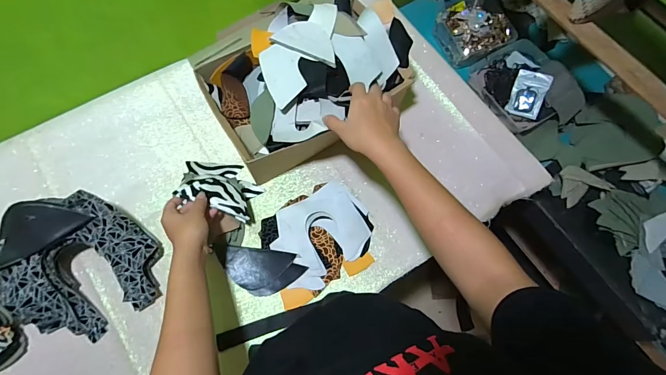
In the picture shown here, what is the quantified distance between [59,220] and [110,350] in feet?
0.694

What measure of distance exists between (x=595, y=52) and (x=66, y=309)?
97.2 centimetres

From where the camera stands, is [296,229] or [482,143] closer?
[296,229]

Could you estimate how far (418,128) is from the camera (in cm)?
66.8

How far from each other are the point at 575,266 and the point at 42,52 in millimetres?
1122

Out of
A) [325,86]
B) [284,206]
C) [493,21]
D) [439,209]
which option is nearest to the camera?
[439,209]

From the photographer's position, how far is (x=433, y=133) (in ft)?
2.162

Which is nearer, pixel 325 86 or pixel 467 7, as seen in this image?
pixel 325 86

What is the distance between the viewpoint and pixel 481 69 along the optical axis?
2.617ft

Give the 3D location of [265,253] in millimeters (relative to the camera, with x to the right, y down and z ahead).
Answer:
(-113, 112, 571)

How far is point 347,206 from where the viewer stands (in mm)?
597

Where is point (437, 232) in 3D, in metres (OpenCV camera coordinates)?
(0.120, 0.052, 0.389)

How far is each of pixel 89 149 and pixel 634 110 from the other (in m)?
1.137

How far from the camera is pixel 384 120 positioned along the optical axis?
436 millimetres

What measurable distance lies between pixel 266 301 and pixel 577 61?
3.118 feet

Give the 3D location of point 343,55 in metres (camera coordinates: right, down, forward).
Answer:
(0.018, -0.215, 0.550)

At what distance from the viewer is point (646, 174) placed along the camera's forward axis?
727 mm

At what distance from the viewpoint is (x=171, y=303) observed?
1.323ft

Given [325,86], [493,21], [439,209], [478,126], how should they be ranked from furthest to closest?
[493,21] > [478,126] > [325,86] > [439,209]

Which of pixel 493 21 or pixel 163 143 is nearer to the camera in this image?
pixel 163 143

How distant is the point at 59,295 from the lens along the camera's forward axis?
505 mm

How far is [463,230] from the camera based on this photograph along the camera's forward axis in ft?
1.224

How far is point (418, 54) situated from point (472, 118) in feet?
0.585
